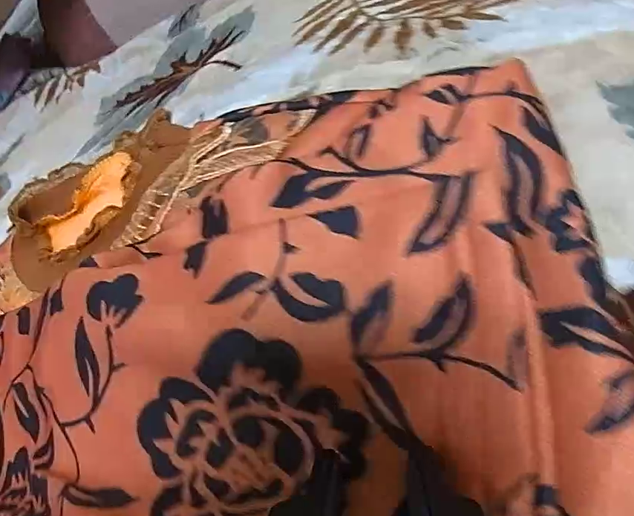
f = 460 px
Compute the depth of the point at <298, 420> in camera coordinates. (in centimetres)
12.5 centimetres
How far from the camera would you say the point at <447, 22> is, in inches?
9.1 inches
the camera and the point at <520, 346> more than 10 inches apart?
no
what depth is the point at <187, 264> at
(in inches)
6.3 inches
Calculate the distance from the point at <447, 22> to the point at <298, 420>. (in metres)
0.225 metres
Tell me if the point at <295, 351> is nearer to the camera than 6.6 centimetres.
no
